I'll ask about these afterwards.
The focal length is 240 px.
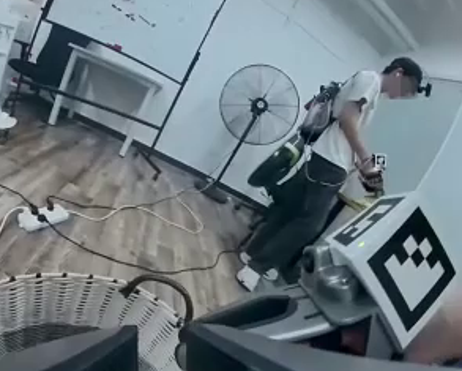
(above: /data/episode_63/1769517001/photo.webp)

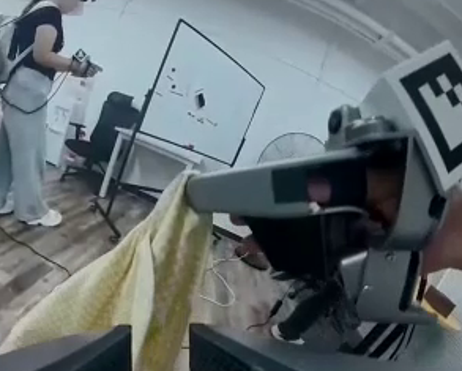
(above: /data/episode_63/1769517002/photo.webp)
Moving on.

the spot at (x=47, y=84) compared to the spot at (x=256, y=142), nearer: The spot at (x=47, y=84)
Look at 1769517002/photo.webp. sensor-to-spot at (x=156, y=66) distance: 262.5 centimeters
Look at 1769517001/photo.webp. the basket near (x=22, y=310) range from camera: 24.0 centimeters
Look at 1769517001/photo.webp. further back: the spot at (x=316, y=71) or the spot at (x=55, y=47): The spot at (x=316, y=71)
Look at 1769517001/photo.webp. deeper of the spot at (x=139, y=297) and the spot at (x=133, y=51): The spot at (x=133, y=51)
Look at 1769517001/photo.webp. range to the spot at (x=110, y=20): 122.0 centimeters
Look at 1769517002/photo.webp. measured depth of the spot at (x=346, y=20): 235.7 centimeters
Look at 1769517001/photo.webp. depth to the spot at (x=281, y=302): 18.8 centimeters
